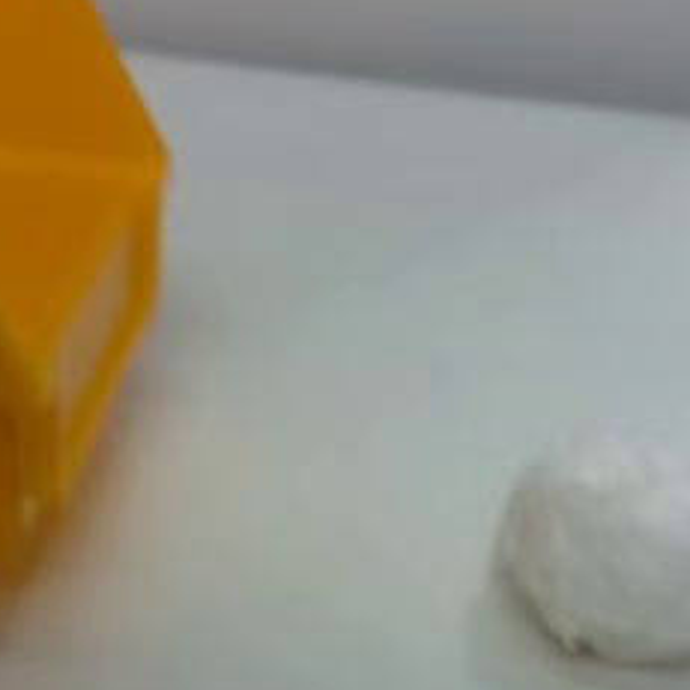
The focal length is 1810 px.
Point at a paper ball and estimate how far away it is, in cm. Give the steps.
Location: (640, 554)
Edges: (639, 446), (639, 661)
Apparent span = 661 - 446 = 215 px
Physical span ≈ 4.4 cm
Distance from the camera = focal length · physical span / apparent span = 1810 · 4.4 / 215 = 37.0 cm
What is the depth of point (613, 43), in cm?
75.4
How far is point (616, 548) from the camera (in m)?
0.36
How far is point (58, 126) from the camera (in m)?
0.45
